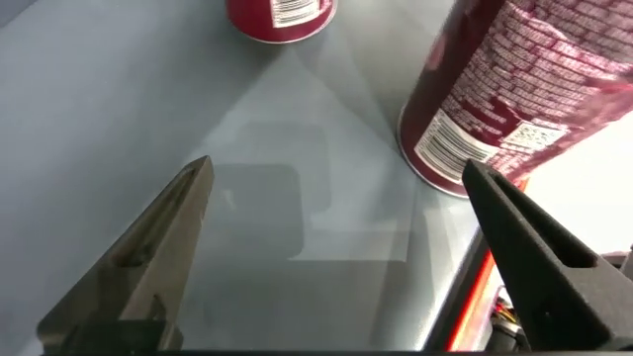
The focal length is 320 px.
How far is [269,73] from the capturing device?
0.562ft

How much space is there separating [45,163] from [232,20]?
0.119m

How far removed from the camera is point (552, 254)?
0.266 ft

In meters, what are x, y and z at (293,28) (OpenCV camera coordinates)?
(-0.012, -0.082, 0.168)

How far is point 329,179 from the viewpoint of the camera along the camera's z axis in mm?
148

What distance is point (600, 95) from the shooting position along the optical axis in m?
0.079

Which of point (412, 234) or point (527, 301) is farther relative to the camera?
point (412, 234)

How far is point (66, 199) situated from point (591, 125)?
20.3cm

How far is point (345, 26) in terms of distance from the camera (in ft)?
0.598

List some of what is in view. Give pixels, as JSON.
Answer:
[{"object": "back can", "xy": [282, 15]}]

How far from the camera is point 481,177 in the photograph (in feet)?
0.363

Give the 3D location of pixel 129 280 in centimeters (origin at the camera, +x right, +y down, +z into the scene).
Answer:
(-4.2, 2.2, 7.3)

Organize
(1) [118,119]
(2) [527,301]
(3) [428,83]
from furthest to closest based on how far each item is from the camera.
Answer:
(1) [118,119], (3) [428,83], (2) [527,301]

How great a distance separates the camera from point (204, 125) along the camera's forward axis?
6.33 inches

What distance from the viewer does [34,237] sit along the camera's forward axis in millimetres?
141

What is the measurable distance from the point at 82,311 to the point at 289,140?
10.7 centimetres

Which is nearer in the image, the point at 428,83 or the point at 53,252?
the point at 428,83

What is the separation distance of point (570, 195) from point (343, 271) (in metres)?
0.115
